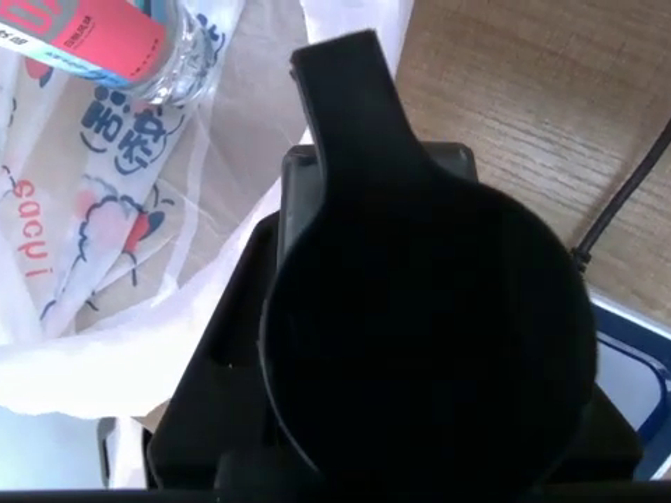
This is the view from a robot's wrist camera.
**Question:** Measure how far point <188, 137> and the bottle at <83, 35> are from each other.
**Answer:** 91 mm.

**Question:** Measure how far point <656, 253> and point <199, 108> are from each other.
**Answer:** 246 mm.

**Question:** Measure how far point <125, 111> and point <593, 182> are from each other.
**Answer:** 262 mm.

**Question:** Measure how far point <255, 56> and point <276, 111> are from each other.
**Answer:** 34 mm.

